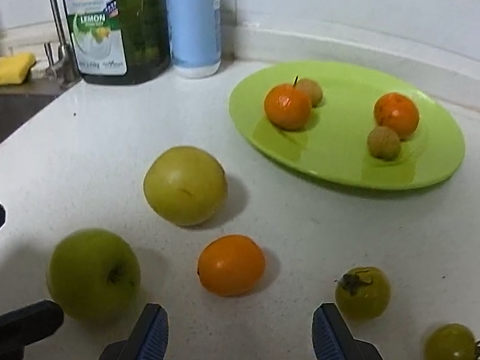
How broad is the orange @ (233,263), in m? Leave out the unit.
0.035
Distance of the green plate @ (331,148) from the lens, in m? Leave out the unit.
0.279
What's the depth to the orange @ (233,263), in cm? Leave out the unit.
17.4
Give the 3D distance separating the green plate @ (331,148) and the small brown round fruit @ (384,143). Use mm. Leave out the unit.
45
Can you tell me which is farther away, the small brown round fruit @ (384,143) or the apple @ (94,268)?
small brown round fruit
